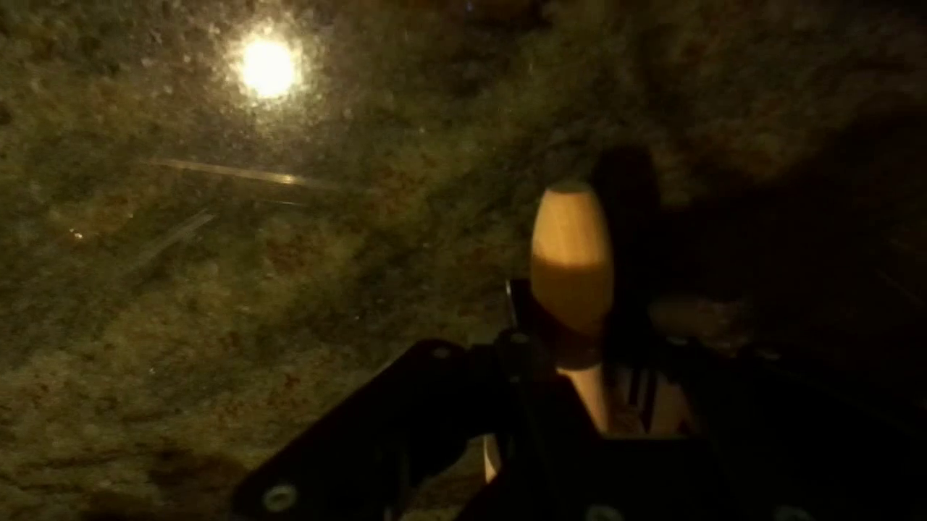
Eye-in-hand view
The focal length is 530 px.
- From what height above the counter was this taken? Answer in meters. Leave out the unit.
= 0.176
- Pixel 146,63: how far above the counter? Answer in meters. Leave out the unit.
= 0.000
